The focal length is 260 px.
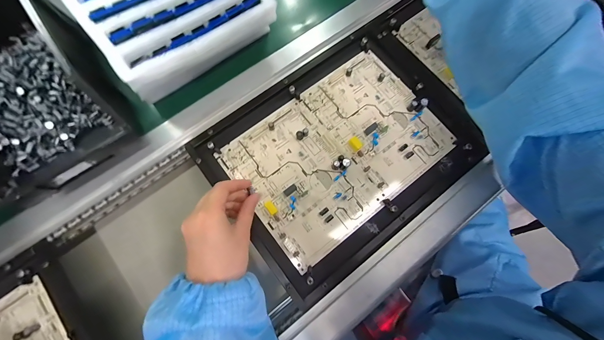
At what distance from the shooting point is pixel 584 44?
0.237 meters

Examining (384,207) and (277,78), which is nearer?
(384,207)

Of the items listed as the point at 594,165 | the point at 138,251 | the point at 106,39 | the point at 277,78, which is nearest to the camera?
the point at 594,165

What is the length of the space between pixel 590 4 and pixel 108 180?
22.24 inches

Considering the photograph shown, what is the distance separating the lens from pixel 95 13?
29.7 cm

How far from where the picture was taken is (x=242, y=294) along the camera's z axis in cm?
23.4

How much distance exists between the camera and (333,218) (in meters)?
0.349

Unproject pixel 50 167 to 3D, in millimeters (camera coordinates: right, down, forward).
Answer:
(-298, -3, 312)

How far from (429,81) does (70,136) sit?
0.485 meters

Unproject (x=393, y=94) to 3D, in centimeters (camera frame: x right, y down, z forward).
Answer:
(13.8, -11.4, 39.7)

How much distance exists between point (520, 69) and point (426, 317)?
0.401m

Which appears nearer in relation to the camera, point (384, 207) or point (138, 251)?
point (384, 207)

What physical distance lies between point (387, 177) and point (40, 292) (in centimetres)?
45.8

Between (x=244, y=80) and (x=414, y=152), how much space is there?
0.272m

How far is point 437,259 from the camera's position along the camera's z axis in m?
0.505

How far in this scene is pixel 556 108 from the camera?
22.4 cm

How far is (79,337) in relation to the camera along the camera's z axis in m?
0.300

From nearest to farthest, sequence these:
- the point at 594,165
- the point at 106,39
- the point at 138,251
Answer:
1. the point at 594,165
2. the point at 106,39
3. the point at 138,251

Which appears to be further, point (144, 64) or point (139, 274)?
point (139, 274)

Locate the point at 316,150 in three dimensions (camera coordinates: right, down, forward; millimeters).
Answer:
(21, -28, 373)

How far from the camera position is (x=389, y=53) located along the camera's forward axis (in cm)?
41.3

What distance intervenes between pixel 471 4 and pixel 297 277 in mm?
369

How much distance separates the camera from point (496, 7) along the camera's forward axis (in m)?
0.267
